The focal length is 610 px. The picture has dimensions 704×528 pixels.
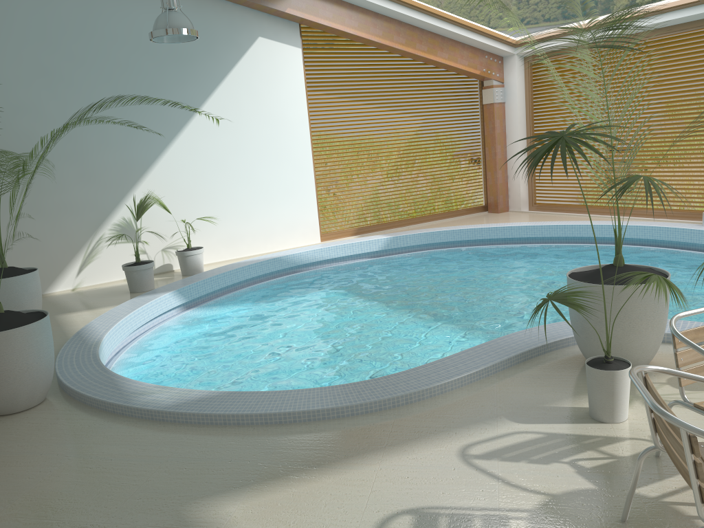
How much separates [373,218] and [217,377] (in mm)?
13029

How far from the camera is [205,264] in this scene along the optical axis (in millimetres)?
9581

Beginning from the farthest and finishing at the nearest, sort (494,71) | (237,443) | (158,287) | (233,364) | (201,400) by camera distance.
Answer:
1. (494,71)
2. (158,287)
3. (233,364)
4. (201,400)
5. (237,443)

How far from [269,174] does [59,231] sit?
3278 mm

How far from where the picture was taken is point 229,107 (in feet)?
31.1

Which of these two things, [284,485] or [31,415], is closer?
[284,485]

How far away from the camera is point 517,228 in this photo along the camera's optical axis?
33.6ft

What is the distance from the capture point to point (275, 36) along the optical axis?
9.76 metres

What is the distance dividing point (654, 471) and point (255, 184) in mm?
7891

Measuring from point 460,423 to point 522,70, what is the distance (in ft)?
32.3

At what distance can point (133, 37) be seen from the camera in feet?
28.3

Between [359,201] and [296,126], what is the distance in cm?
804

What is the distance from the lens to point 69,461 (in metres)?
3.61

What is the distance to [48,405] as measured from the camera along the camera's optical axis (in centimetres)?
449

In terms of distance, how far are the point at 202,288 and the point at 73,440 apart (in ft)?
14.2

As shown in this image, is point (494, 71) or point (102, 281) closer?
point (102, 281)

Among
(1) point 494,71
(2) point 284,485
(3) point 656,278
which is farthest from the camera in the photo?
(1) point 494,71

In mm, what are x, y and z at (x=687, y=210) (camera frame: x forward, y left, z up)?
(9946, -5468, 869)

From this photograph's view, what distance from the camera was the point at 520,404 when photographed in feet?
12.5

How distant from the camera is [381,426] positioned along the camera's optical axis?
3695mm

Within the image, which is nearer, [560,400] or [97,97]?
[560,400]

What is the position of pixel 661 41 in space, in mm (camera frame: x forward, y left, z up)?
(9834, -4985, 3587)

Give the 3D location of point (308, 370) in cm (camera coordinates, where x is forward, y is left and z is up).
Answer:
(545, 39, -95)
